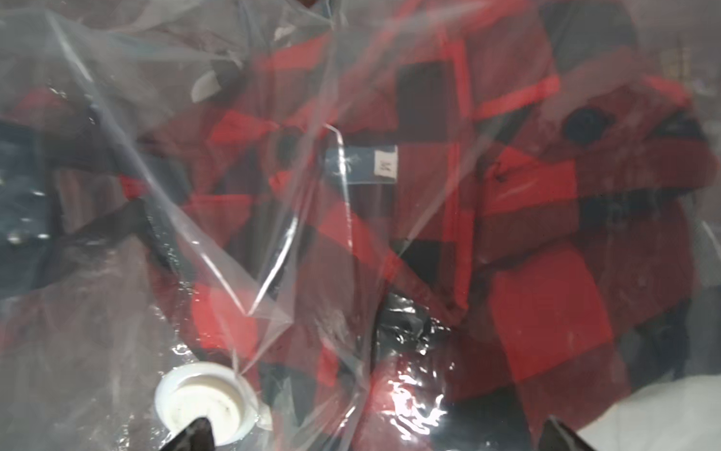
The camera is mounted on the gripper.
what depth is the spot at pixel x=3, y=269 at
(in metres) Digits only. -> 0.136
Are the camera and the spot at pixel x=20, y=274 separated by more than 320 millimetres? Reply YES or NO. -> NO
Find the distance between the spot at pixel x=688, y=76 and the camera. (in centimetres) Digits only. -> 18.6
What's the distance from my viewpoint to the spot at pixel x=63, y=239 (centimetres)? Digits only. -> 14.6
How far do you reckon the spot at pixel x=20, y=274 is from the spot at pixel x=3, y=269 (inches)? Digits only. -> 0.2
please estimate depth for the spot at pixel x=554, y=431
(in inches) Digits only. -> 3.2
